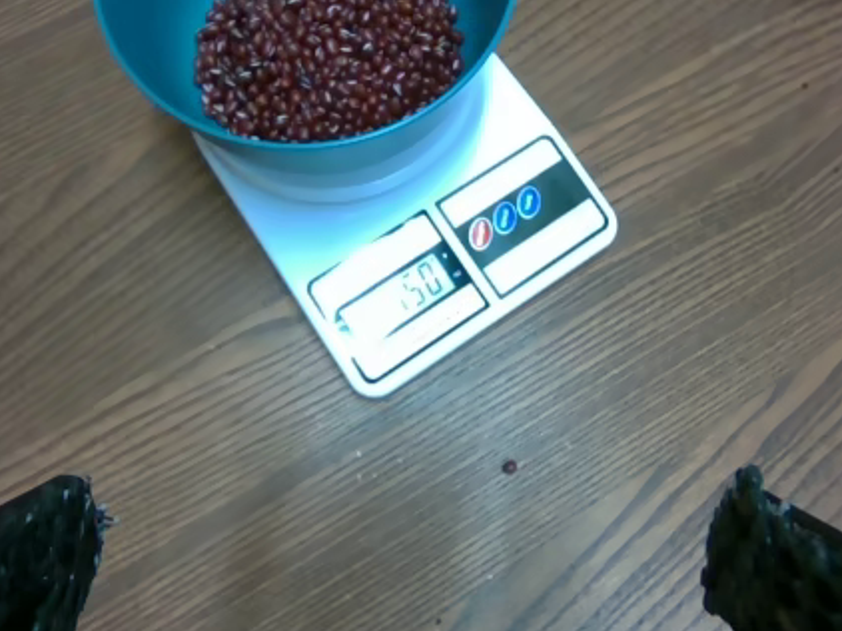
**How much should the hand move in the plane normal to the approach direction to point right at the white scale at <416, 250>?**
Right 1 millimetre, down 49 millimetres.

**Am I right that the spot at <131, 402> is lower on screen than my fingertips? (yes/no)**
No.

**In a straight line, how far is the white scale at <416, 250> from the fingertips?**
219 millimetres.

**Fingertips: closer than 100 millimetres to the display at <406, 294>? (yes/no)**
No.

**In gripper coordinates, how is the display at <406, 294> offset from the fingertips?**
The gripper should go 4 millimetres left, 66 millimetres down and 201 millimetres forward.

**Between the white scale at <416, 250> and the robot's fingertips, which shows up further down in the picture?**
In the picture, the robot's fingertips appear further down.

